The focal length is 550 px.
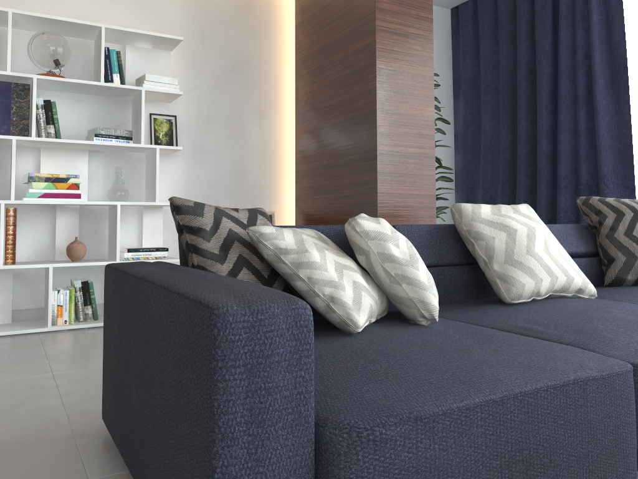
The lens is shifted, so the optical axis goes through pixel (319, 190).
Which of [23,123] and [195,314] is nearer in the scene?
[195,314]

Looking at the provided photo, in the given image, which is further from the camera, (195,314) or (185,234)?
(185,234)

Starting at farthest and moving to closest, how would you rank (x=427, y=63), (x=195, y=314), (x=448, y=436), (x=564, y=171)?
1. (x=564, y=171)
2. (x=427, y=63)
3. (x=448, y=436)
4. (x=195, y=314)

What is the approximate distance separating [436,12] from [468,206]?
325 cm

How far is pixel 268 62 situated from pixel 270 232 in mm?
2925

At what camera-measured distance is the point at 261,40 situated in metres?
4.21

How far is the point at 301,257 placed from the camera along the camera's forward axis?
1.50m

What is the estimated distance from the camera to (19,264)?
312 centimetres

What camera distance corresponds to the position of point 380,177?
10.7 ft

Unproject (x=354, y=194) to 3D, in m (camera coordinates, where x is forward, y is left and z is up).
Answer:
(3.45, -0.22, -0.02)

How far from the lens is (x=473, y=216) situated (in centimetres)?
216

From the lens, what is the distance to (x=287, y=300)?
2.93 feet

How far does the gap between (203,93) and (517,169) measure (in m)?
2.48

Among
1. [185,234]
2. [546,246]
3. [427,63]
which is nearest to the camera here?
[185,234]

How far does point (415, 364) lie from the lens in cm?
116

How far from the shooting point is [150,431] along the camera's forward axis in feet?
3.73

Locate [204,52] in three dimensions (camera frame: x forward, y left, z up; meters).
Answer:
(3.97, 0.83, 0.99)

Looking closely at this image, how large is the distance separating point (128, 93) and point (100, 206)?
75cm

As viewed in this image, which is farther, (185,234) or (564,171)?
(564,171)

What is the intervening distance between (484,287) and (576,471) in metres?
1.15

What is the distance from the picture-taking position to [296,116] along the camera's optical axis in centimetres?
416

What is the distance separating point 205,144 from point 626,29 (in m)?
2.99

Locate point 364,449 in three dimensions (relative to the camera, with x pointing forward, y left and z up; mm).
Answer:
(888, -74, -418)
